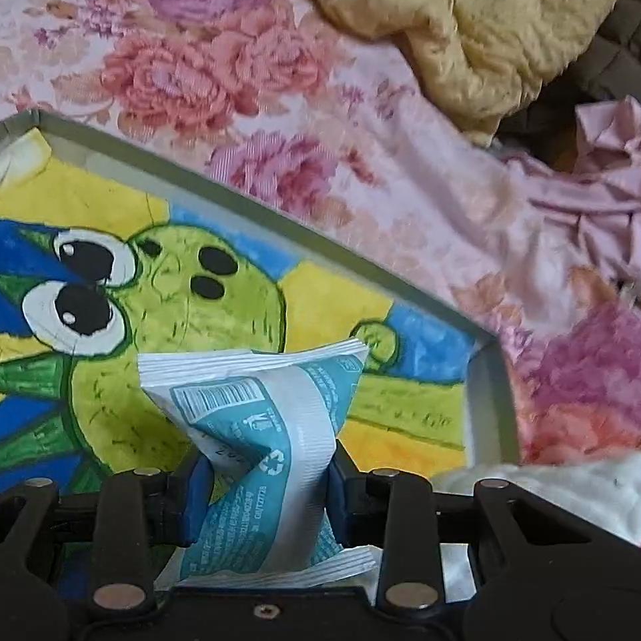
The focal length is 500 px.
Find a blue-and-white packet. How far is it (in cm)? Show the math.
Location: (261, 407)
Opposite edges: (252, 352), (268, 575)
Span in the image = sqrt((268 - 252)^2 + (575 - 352)^2) = 224 px
Real span: about 6.4 cm
Distance = focal length * real span / span in the image = 500 * 6.4 / 224 = 14.3 cm
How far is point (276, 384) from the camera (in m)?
0.137
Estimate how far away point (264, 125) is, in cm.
41.5
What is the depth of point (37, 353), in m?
0.212
